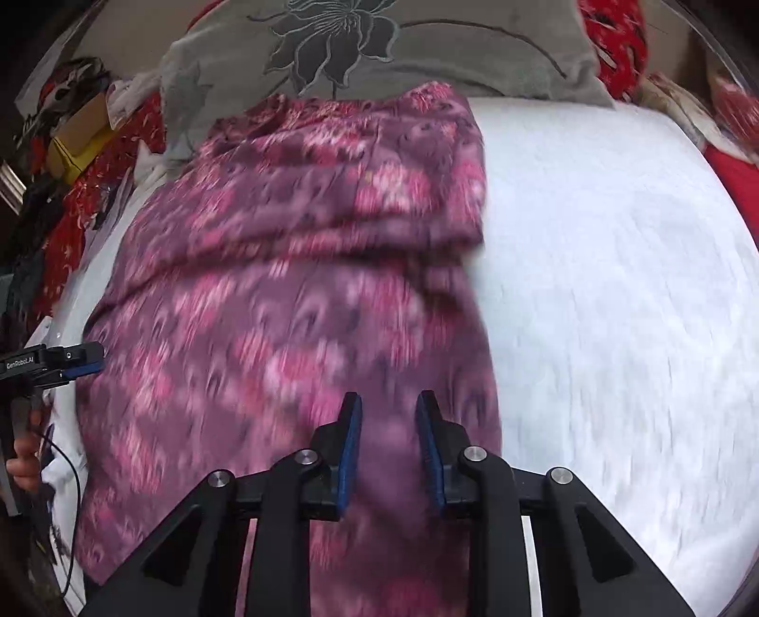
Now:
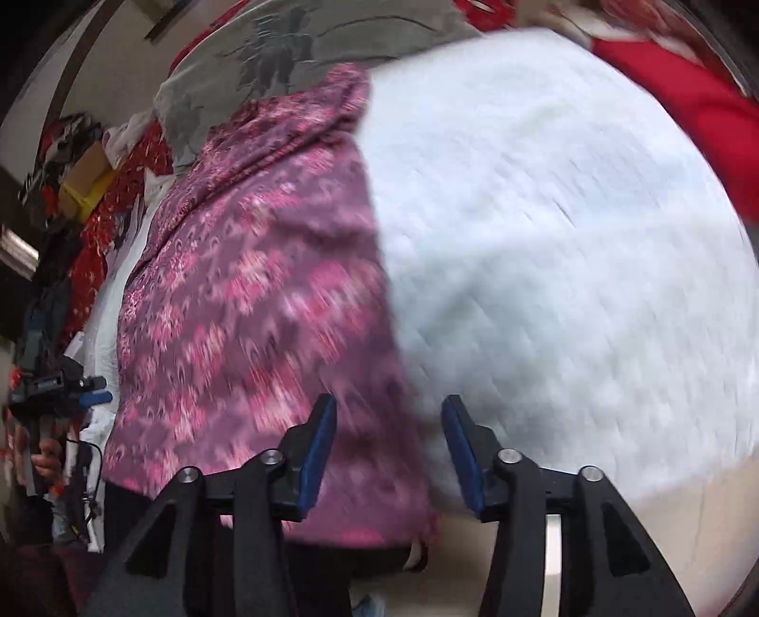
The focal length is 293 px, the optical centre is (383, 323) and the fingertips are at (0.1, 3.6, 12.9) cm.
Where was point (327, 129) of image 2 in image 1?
[422, 246]
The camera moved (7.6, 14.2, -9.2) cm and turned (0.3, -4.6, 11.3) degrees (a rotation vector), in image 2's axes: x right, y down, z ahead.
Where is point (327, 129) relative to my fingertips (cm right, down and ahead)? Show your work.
Match in image 1: (422, 246)
Lens distortion: too large to triangulate
Depth by eye ≈ 24.2 cm
Right of the camera ≈ -5.6 cm
Down from the camera ≈ -19.3 cm
From the fingertips = (right, down, depth) - fingertips = (-5.6, -19.3, 24.2) - (0.1, 3.6, 12.9) = (-5.7, -22.9, 11.3) cm
Would closing now pinch that exact spot? no
